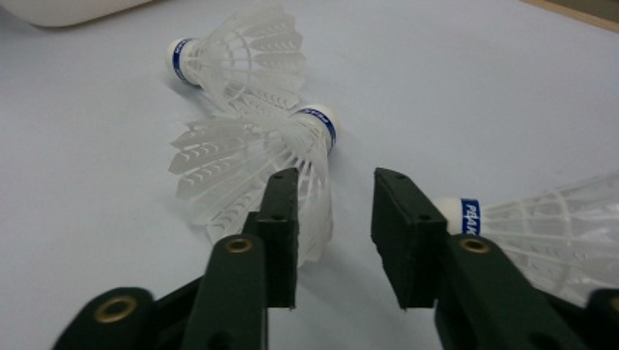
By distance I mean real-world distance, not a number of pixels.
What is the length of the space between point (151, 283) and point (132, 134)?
0.283ft

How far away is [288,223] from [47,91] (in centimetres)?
19.7

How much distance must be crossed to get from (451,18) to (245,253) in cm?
30.3

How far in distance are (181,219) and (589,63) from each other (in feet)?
1.025

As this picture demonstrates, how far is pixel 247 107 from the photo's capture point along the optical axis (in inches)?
7.13

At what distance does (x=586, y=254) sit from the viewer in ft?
0.271

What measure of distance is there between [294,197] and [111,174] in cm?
11.2

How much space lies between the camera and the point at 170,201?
142mm

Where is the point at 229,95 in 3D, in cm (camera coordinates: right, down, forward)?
(-4.4, -4.4, 17.7)

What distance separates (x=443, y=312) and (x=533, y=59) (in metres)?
0.259

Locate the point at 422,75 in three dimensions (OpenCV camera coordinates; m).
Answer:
(0.080, -0.070, 0.222)

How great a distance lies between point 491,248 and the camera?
0.221 ft

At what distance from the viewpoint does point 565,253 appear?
0.084 meters

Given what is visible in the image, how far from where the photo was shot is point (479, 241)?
7.0 centimetres

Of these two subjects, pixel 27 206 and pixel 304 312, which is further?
pixel 27 206

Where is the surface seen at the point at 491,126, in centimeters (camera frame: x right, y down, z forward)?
(11.0, -2.9, 19.0)

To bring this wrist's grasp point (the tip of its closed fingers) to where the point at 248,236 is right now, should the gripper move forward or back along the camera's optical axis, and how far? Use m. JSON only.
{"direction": "back", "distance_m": 0.041}

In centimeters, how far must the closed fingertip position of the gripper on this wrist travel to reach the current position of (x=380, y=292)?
4.4

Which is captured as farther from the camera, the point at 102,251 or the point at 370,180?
the point at 370,180

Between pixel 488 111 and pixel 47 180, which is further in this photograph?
pixel 488 111

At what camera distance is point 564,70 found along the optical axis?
0.237m

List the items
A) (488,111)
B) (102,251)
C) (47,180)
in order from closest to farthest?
(102,251)
(47,180)
(488,111)

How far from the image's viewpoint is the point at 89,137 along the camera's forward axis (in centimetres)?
16.5

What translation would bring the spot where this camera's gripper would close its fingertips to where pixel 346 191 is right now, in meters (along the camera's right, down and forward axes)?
(0.009, 0.002, 0.040)

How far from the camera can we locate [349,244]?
0.133 m

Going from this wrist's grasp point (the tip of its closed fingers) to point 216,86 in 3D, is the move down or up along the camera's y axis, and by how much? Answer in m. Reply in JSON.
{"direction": "up", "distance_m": 0.055}

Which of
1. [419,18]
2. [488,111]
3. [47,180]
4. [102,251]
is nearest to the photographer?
[102,251]
